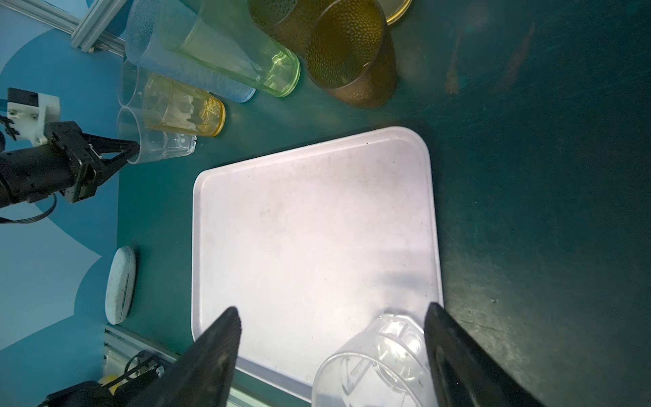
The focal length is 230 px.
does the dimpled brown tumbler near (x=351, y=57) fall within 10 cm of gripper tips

No

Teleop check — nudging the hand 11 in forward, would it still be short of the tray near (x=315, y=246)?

No

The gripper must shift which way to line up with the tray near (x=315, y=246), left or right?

Left

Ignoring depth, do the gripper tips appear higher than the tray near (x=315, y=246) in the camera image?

No

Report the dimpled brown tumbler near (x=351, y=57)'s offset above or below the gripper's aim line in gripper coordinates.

9.3 cm up

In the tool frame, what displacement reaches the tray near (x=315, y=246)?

1.2 cm left; 9.7 cm down; 15.5 cm forward

